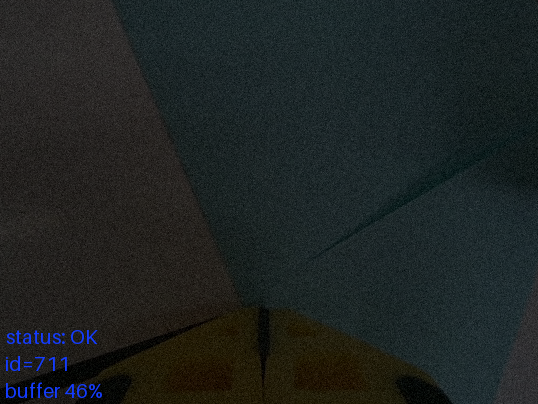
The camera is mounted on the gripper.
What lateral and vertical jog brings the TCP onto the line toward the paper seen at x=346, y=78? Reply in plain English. 2.0 cm to the right and 4.8 cm up, then it's aligned.
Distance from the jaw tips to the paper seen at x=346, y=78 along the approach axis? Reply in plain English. About 3.5 cm, forward only.
